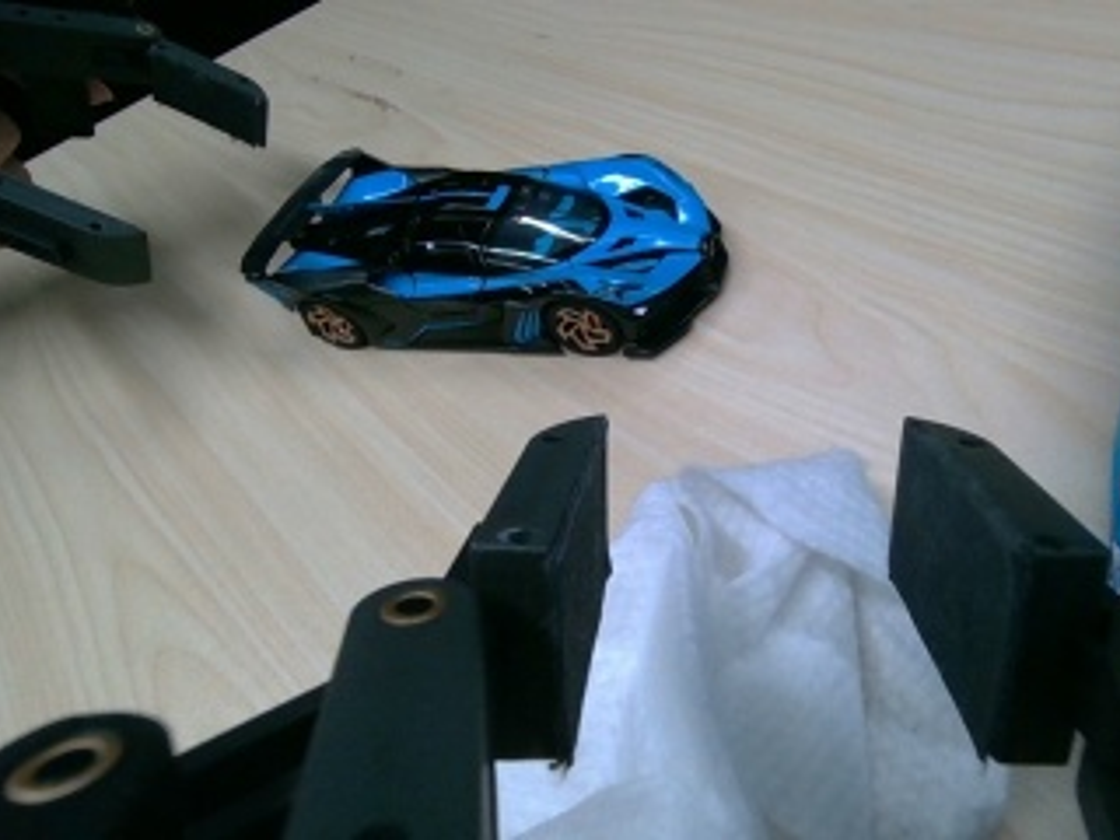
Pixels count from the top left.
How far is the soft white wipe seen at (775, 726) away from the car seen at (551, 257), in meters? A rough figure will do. Around 0.14 meters.
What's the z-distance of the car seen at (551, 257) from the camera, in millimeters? Close to 219 millimeters.
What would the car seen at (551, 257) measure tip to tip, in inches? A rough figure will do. My estimate is 6 inches.
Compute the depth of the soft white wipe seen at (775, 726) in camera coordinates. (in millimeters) The depth is 138 millimeters.
